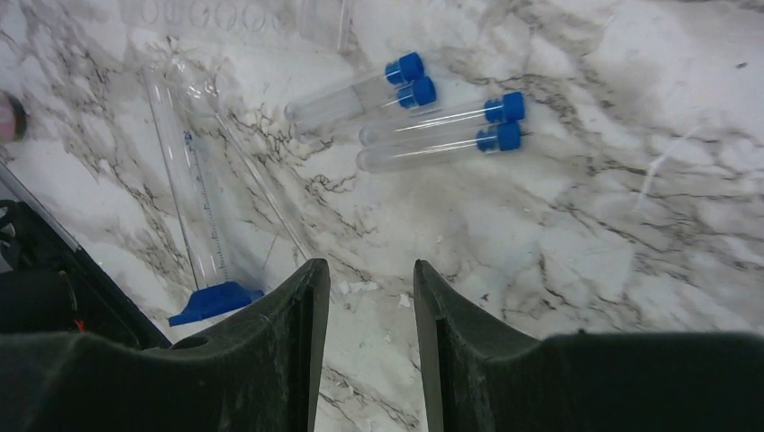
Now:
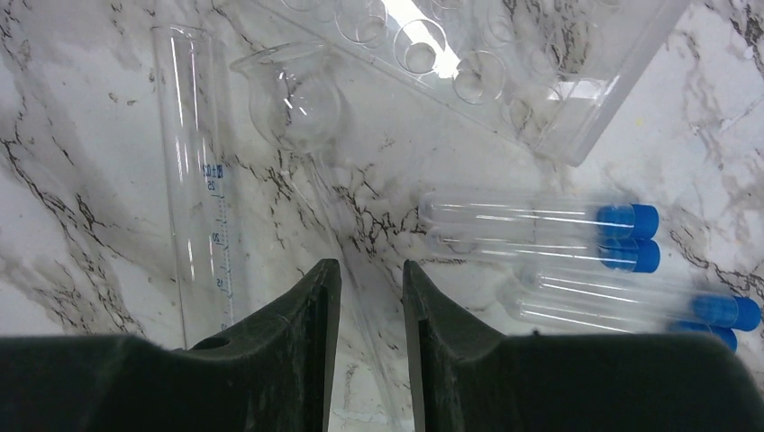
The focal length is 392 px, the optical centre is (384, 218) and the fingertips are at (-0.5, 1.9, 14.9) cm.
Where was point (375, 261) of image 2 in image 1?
[283, 165]
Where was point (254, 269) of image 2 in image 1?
[226, 197]
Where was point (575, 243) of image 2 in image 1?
[388, 101]
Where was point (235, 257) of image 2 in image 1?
[215, 193]
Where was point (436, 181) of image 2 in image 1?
[298, 97]
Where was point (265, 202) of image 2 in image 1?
[221, 151]
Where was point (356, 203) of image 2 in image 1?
[263, 131]
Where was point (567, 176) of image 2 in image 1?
[366, 59]
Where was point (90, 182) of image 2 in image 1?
[147, 174]
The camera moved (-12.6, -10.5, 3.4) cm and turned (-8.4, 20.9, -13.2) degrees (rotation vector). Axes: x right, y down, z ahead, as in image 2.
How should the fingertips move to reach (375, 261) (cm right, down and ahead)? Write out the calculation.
In image 1: (283, 165)
Lens distortion: small
Without the rotation = (283, 165) rotated by (8.4, -20.9, 13.2) degrees = (126, 43)
Shift in x = 126 - 375 = -249 px
Pixels from centre = 126 - 384 = -258 px
Depth = (focal length * move right - pixels from centre * move ahead) / shift = (392 * (-12.6) - (-258) * 3.4) / (-249) = (-4939.2 - (-877.2)) / (-249) = -4062 / (-249) = 16.3 cm
Right of the camera = (x - centre x) * depth / focal length = (375 - 384) * 16.3 / 392 = -0.4 cm
Down from the camera = (y - centre y) * depth / focal length = (261 - 218) * 16.3 / 392 = 1.8 cm
From the fingertips = (right, down, depth) - fingertips = (-0.4, 1.8, 16.3) - (-0.5, 1.9, 14.9) = (0.1, -0.1, 1.4) cm
Would the fingertips close on that exact spot? maybe
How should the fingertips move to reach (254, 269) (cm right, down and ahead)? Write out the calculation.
In image 1: (226, 197)
Lens distortion: small
Without the rotation = (226, 197) rotated by (8.4, -20.9, 13.2) degrees = (33, 58)
Shift in x = 33 - 254 = -221 px
Pixels from centre = 33 - 384 = -351 px
Depth = (focal length * move right - pixels from centre * move ahead) / shift = (392 * (-12.6) - (-351) * 3.4) / (-221) = (-4939.2 - (-1193.4)) / (-221) = -3745.8 / (-221) = 16.9 cm
Right of the camera = (x - centre x) * depth / focal length = (254 - 384) * 16.9 / 392 = -5.6 cm
Down from the camera = (y - centre y) * depth / focal length = (269 - 218) * 16.9 / 392 = 2.2 cm
From the fingertips = (right, down, depth) - fingertips = (-5.6, 2.2, 16.9) - (-0.5, 1.9, 14.9) = (-5.1, 0.3, 2.0) cm
Would the fingertips close on that exact spot? no
